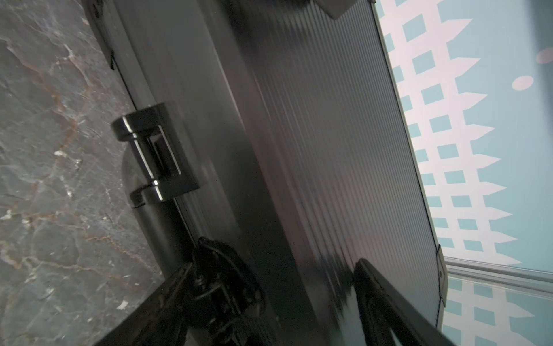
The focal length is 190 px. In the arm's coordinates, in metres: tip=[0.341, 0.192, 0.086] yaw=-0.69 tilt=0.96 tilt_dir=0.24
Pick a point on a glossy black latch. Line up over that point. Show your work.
Glossy black latch: pixel (145, 129)
Spot straight below the gripper: (273, 278)
Error right in the picture ≈ -0.062 m
Error up in the picture ≈ 0.058 m
Picture right, in the arm's axes = (cos(yaw), sin(yaw)) = (cos(-0.69), sin(-0.69)) = (0.771, -0.637)
Picture up, in the arm's axes = (-sin(yaw), cos(yaw)) = (0.637, 0.771)
Move = error right × picture right + error up × picture up = -0.062 × (0.771, -0.637) + 0.058 × (0.637, 0.771) = (-0.011, 0.084) m
New position = tip + move = (0.341, 0.192) + (-0.011, 0.084) = (0.330, 0.276) m
Length of the move = √((-0.011)² + 0.084²) = 0.085 m
Lined up before the move (within 0.02 m)? 0.085 ≥ 0.02, so no
